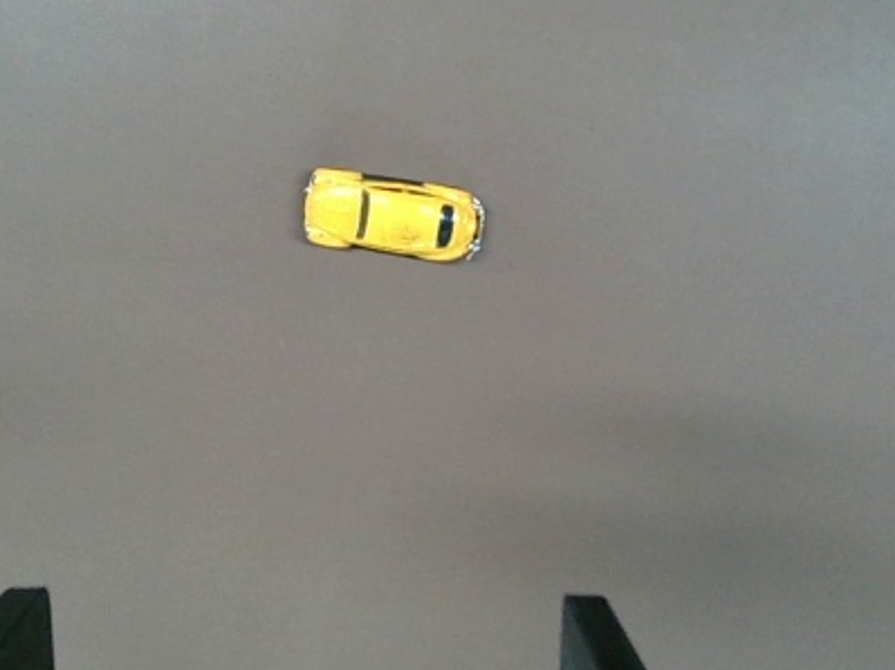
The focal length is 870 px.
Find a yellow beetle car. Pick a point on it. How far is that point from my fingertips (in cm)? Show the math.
Where the fingertips would meet: pixel (314, 612), depth ≈ 16.4 cm
Yellow beetle car: pixel (422, 220), depth ≈ 51.4 cm
Forward = object depth - fingertip depth = 51.4 - 16.4 = 35.0 cm
Right of the fingertips ≈ 4.1 cm
Down from the fingertips ≈ -10.5 cm
Straight-line distance = sqrt(forward^2 + right^2 + down^2) = sqrt(35.0^2 + 4.1^2 + (-10.5)^2) = 36.8 cm
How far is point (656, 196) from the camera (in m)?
0.544
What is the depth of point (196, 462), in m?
0.588
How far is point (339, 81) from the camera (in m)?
0.540
